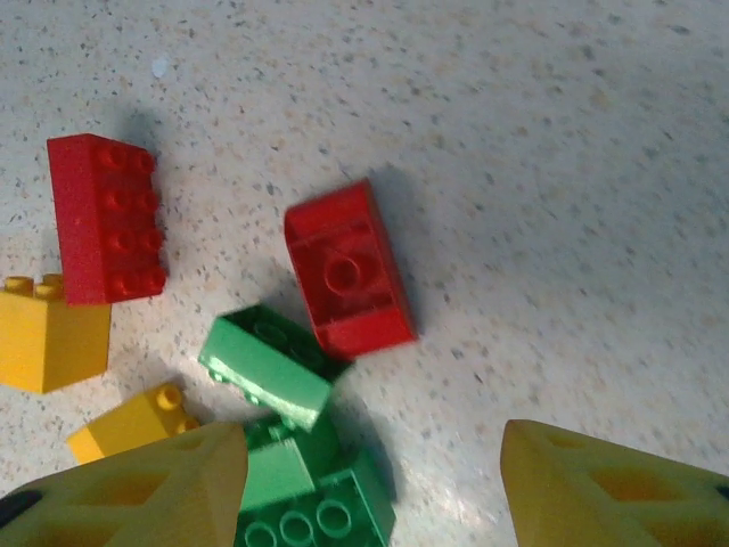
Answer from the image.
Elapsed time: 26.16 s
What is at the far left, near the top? It is a red toy building brick with studs on one side.
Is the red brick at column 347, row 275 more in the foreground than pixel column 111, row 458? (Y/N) N
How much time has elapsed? 26.16 s
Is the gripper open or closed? It is open.
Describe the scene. Red, yellow and green toy building bricks lie scattered on a pale speckled surface, mostly toward the left. Two gripper fingers reach in from the bottom corners, and the right side of the surface is mostly empty.
